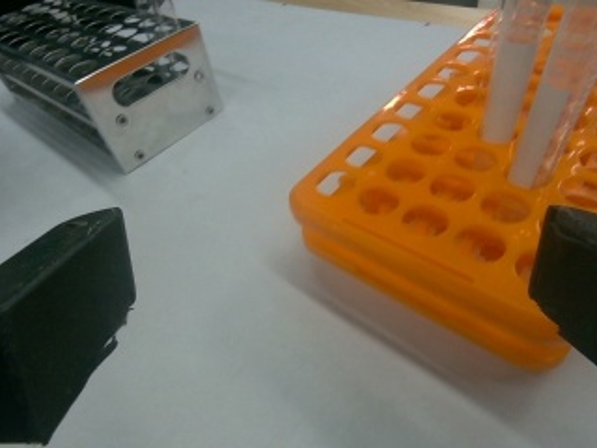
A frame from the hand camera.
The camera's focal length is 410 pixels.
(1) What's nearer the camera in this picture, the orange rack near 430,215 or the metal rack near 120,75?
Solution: The orange rack
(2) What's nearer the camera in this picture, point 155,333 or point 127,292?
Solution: Point 127,292
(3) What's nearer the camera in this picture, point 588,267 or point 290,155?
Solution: Point 588,267
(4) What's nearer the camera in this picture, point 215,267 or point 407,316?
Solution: Point 407,316
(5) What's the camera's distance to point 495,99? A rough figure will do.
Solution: ~7 in
